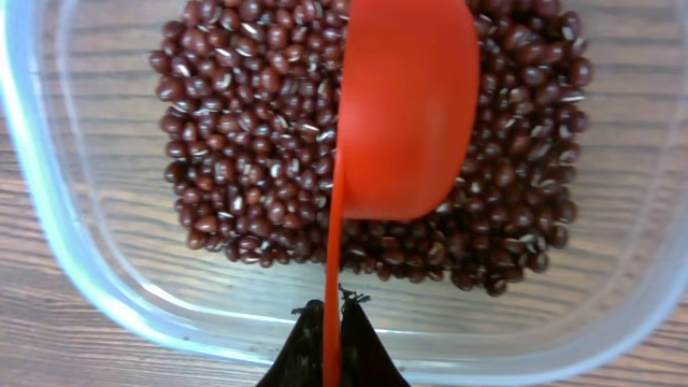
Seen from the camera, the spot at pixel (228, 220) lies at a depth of 12.3 cm.
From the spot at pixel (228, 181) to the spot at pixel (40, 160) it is 5.0 cm.
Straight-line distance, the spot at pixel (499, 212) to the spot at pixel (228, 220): 9.1 cm.
